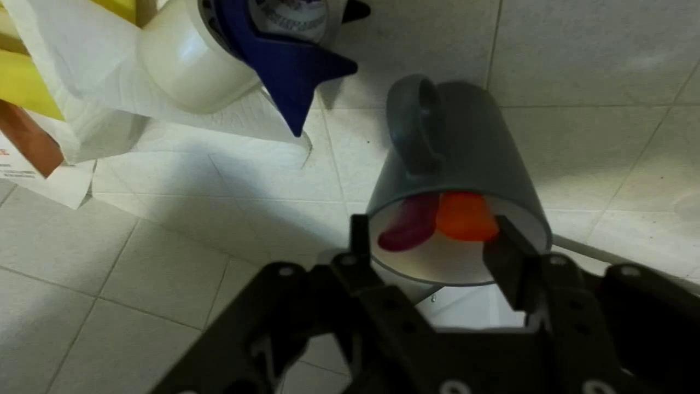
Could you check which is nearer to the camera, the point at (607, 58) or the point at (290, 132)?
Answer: The point at (607, 58)
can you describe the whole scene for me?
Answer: a grey mug with a pale inside sits between the fingers of a black gripper, with an orange item and a dark pink or purple one showing in its opening. at the upper left there's a cream-coloured container, a dark blue pointed object and some white paper-like material, with bits of yellow at the edge. pale tiles fill most of the background, and the lighting is dim.
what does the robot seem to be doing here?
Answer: handling a mug with things inside
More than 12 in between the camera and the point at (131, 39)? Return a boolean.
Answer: False
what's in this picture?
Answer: a dark gripper is at a grey mug with a purple thing and an orange thing inside it, against a tiled background.
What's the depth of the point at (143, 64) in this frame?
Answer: 8.1 in
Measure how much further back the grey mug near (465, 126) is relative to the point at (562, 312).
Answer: 4.3 in
